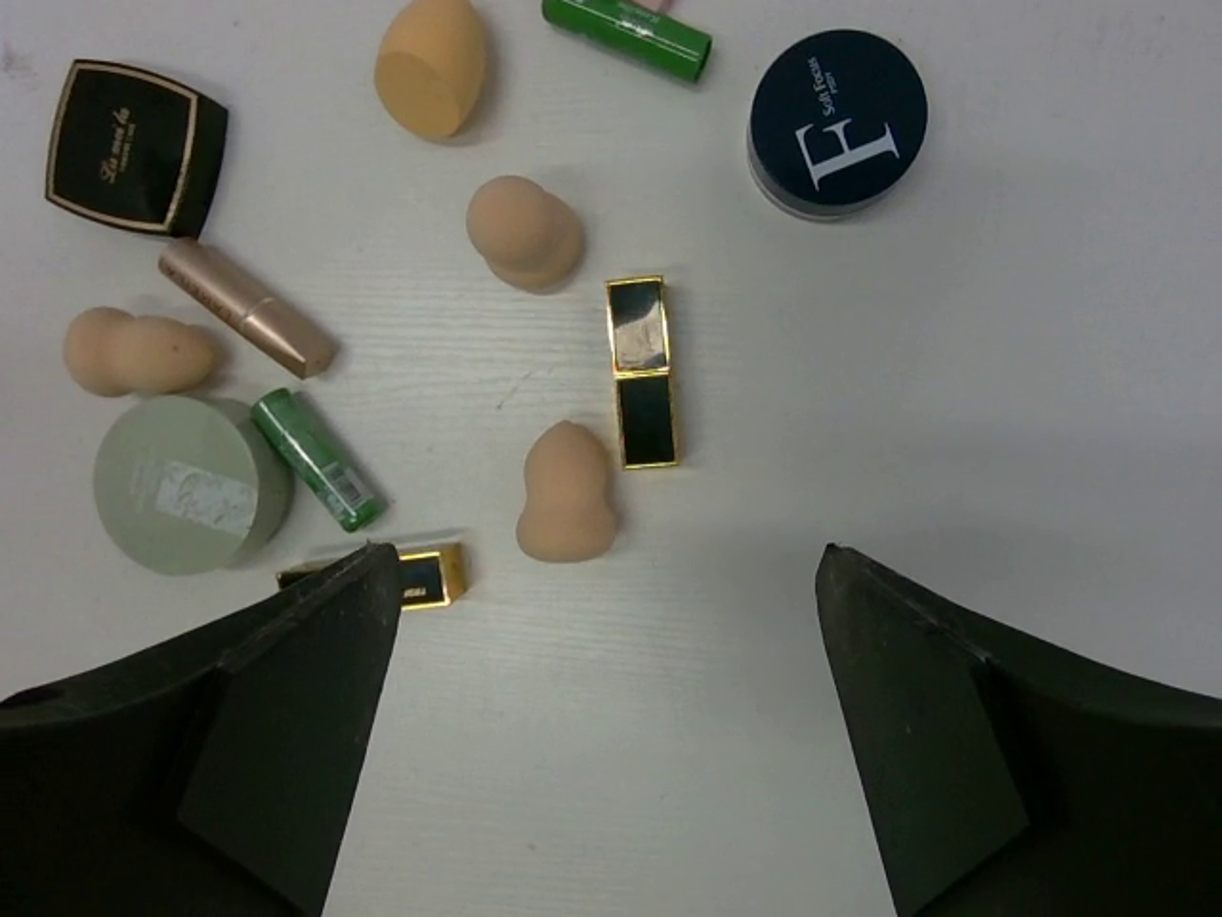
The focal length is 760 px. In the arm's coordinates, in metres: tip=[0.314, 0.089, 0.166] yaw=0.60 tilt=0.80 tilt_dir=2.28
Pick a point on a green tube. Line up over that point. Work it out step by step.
Green tube: pixel (291, 425)
Spot straight below the gripper: (657, 481)
Gap right in the picture ≈ -0.153 m
Gap up in the picture ≈ 0.025 m
Picture right, in the arm's axes = (cos(yaw), sin(yaw)) = (cos(0.60), sin(0.60)) = (0.825, 0.565)
Picture up, in the arm's axes = (-sin(yaw), cos(yaw)) = (-0.565, 0.825)
Move = gap right · picture right + gap up · picture up = -0.153 · (0.825, 0.565) + 0.025 · (-0.565, 0.825) = (-0.140, -0.066) m
Goal = tip + move = (0.314, 0.089) + (-0.140, -0.066) = (0.174, 0.023) m
Length of the move = √((-0.140)² + (-0.066)²) = 0.155 m
Lined up to begin with (within 0.02 m)? 0.155 ≥ 0.02, so no
